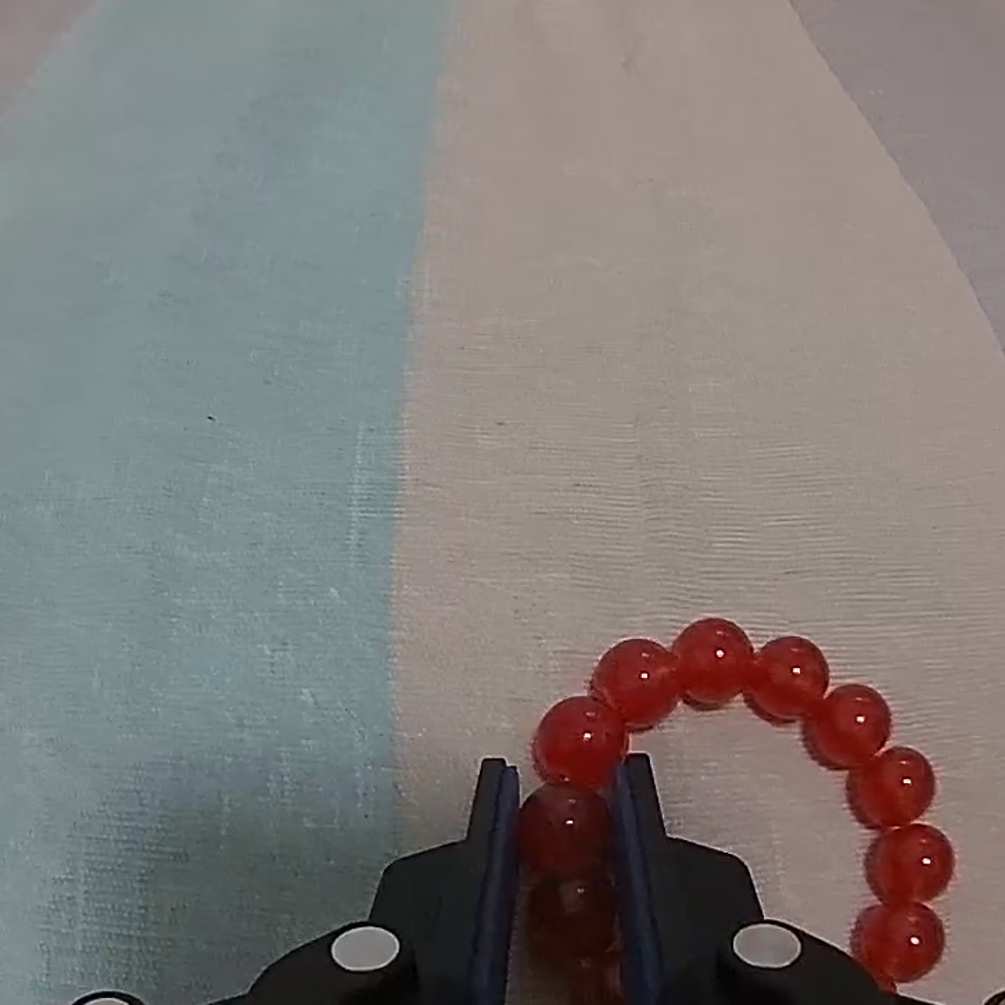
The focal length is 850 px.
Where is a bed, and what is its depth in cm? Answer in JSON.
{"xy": [236, 455], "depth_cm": 14.8}
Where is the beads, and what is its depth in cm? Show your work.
Pixel: (714, 666)
Endpoints: (705, 619), (725, 704)
Apparent size = sqrt((725 - 705)^2 + (704 - 619)^2) = 87 px
Real size ≈ 1.4 cm
Distance from the camera = focal length * real size / apparent size = 850 * 1.4 / 87 = 13.7 cm
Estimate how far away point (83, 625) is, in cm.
12.8
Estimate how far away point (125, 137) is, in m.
0.193
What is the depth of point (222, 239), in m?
0.176
